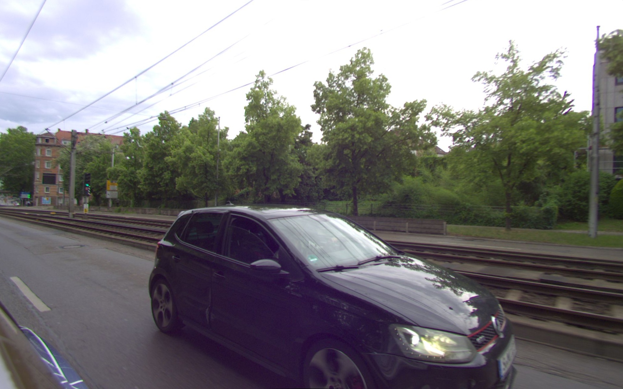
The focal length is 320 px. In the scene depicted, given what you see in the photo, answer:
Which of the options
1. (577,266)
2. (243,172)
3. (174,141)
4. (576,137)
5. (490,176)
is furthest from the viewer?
(174,141)

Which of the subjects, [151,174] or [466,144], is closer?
[466,144]

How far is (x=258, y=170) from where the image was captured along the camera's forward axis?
2833cm

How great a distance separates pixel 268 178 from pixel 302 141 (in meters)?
5.35

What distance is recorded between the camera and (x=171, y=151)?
40758 mm

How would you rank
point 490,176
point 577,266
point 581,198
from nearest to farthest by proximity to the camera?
1. point 577,266
2. point 490,176
3. point 581,198

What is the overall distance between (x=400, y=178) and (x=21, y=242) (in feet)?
69.4

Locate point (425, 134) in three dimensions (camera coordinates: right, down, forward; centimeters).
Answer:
(805, -390, 2202)

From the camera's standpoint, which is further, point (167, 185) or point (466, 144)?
point (167, 185)

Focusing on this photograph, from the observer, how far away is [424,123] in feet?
71.8

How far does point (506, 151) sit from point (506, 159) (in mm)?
445

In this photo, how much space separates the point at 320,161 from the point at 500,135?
1325 cm

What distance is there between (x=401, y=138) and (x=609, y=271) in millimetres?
17623

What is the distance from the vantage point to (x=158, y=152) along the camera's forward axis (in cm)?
4121

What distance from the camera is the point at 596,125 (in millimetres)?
15094

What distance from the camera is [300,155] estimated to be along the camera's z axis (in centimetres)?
3096

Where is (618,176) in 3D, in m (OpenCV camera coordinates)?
(20.73, -1.10, 21.51)

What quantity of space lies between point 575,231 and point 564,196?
5.33 m

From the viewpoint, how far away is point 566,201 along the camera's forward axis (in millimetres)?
21292

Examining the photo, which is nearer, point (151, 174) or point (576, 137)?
point (576, 137)

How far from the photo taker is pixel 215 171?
35303 millimetres

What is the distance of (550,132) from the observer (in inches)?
570

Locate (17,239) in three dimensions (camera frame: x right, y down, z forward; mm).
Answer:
(-11606, 1789, 12968)
